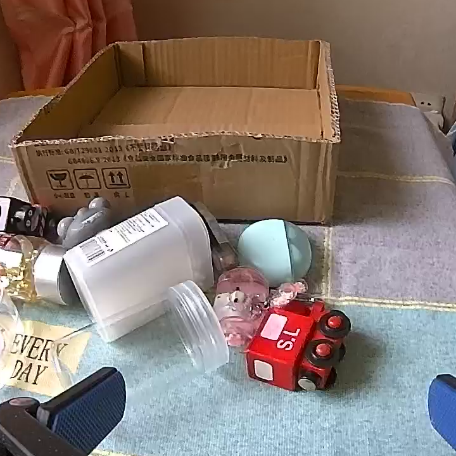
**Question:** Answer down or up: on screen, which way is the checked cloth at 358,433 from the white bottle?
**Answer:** Down.

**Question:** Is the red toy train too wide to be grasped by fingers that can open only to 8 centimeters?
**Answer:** No.

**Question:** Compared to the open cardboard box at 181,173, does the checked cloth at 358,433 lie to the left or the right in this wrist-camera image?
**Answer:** Right.

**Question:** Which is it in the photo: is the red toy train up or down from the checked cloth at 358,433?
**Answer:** Up.

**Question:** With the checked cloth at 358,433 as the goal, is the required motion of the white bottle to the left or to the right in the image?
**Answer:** Right.

